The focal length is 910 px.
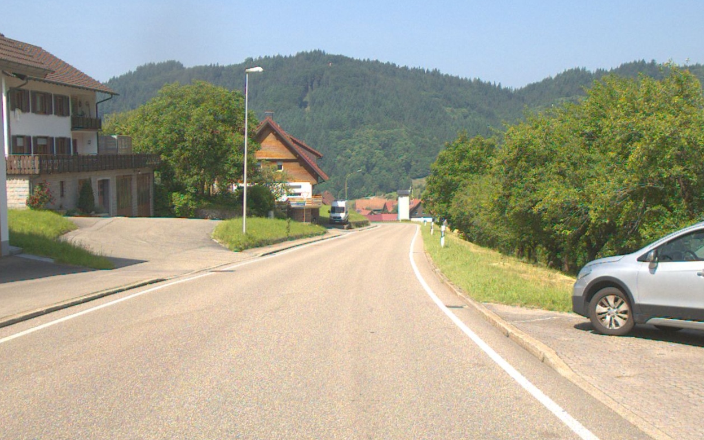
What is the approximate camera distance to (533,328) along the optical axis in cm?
1310

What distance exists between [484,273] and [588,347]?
10.8 meters

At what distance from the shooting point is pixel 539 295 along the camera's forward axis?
16196 mm

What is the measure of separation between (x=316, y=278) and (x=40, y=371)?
14.6 metres

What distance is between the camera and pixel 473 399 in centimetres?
812

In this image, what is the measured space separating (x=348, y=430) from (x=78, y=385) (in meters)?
3.01

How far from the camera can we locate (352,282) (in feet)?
73.4

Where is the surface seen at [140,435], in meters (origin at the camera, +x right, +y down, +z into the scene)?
(-1.52, 1.48, 6.50)

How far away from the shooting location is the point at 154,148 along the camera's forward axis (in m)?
79.1

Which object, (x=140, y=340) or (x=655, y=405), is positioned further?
(x=140, y=340)

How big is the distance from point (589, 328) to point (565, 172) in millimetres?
15570

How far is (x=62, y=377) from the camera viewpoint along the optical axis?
881 cm

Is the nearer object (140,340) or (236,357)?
(236,357)

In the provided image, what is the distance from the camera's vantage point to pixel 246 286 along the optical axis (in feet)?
68.5

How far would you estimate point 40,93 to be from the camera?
57872 mm

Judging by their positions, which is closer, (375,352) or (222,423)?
(222,423)

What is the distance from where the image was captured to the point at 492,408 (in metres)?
7.71

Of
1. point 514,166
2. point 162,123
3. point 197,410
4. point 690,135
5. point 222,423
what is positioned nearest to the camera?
point 222,423

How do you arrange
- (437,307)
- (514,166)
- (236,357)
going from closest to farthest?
(236,357)
(437,307)
(514,166)

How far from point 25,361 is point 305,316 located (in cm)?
556

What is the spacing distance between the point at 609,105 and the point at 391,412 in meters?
23.4

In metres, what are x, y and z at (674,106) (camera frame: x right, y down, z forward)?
(8.25, -2.76, 23.51)

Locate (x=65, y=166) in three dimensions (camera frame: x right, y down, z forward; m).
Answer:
(-17.95, -3.21, 56.73)
